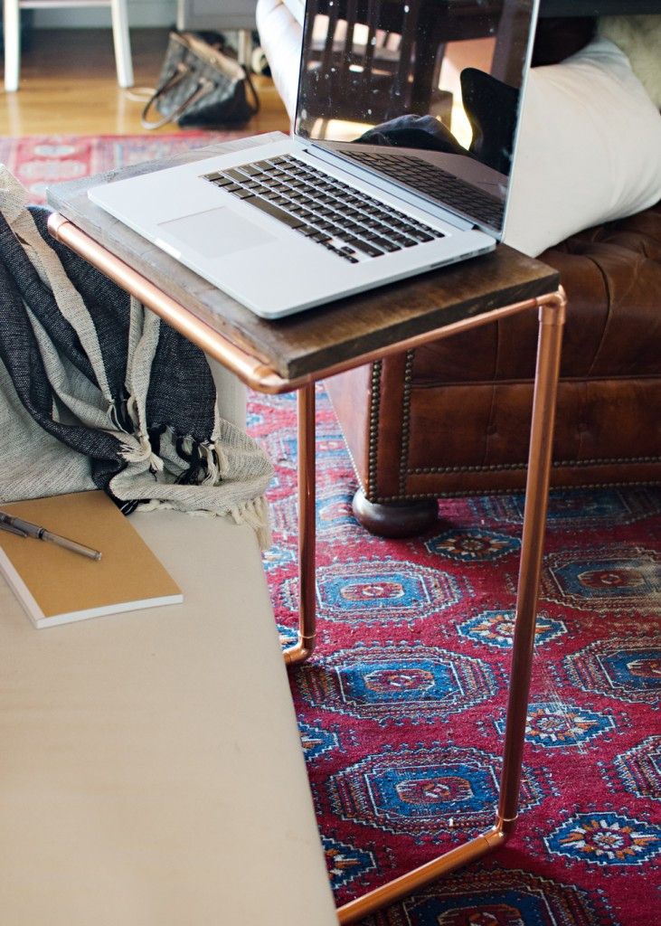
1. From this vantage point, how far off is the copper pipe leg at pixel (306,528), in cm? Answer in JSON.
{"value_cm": 211.0}
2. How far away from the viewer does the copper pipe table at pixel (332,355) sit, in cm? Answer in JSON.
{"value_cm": 139.9}
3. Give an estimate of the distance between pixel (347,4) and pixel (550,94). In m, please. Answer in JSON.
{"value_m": 0.781}
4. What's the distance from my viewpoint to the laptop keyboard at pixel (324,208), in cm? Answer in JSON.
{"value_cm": 157.7}
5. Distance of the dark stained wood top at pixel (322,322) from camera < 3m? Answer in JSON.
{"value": true}
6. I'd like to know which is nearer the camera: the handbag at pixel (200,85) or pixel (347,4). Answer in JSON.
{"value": "pixel (347,4)"}
